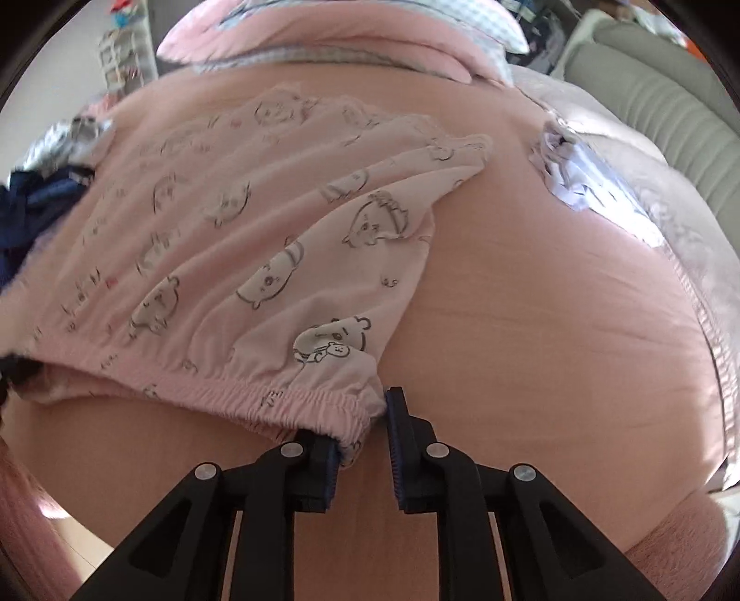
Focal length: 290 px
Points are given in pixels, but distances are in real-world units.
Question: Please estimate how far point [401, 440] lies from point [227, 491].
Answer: 54 millimeters

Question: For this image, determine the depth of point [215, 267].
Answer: 152 millimeters

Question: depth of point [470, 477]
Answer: 63 millimeters

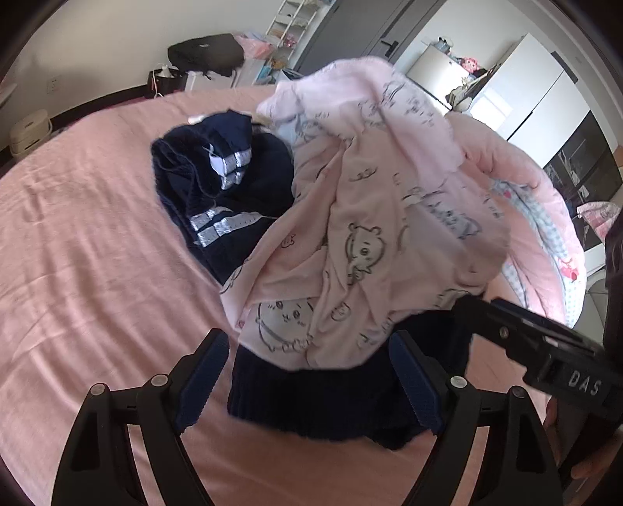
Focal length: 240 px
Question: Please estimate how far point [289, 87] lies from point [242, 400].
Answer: 262 millimeters

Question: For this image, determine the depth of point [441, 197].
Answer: 143 millimeters

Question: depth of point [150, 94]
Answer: 899 millimeters

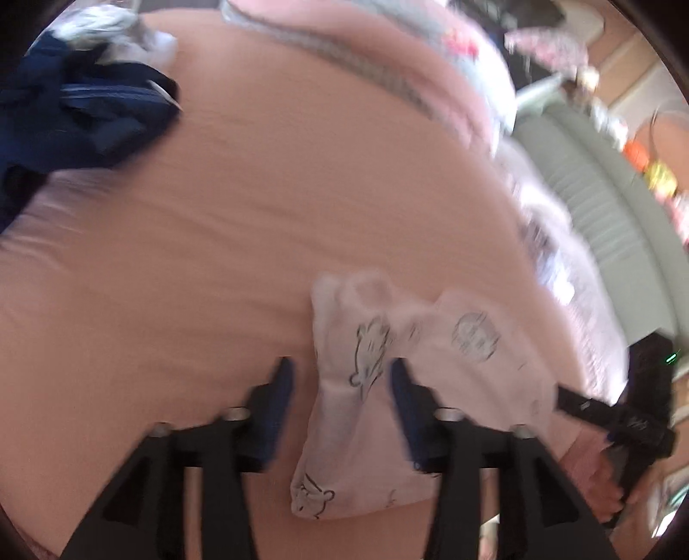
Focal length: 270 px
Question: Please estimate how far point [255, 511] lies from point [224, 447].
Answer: 69 millimeters

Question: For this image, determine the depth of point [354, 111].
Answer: 318 millimeters

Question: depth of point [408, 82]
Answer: 485 millimeters

